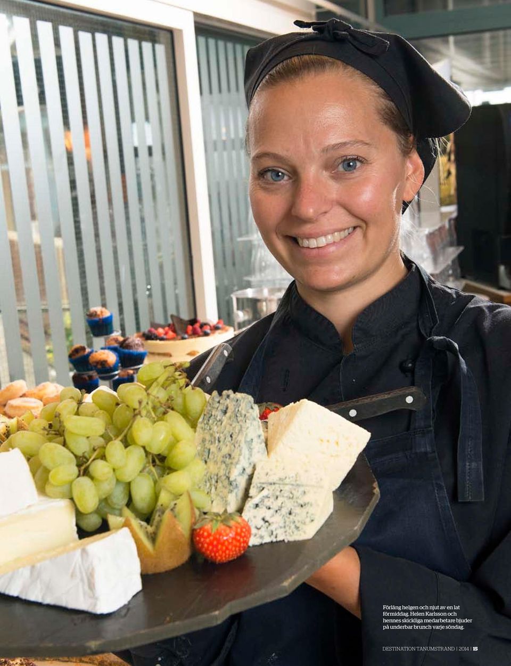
The estimated width of the blue cheese wedge at column 229, row 448 is 4.7 centimetres.
The estimated width of the black head scarf is 17.6 centimetres.
The estimated width of the strawberry at column 221, row 537 is 3.7 centimetres.
From the knife at column 380, row 404 to the green grape at column 84, row 425 it is 23.0 centimetres.
Along the camera's viewing axis, the blue cheese wedge at column 229, row 448 is 84.8 centimetres out.
